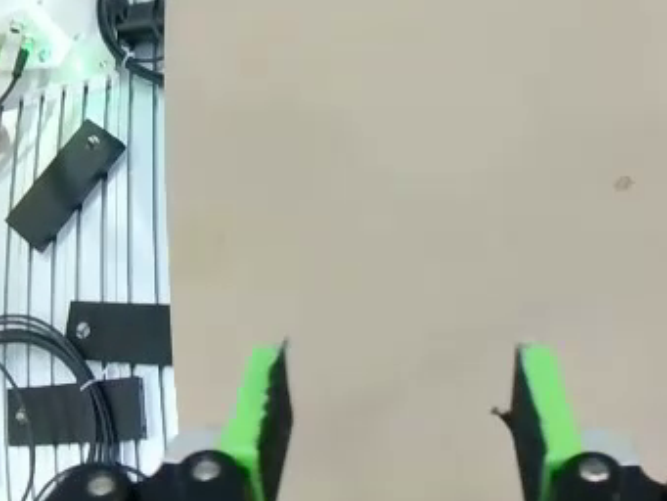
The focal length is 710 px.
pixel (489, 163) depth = 20.3in
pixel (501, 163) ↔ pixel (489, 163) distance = 0.4in
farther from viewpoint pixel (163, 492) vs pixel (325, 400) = Pixel (325, 400)
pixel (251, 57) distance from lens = 22.8in
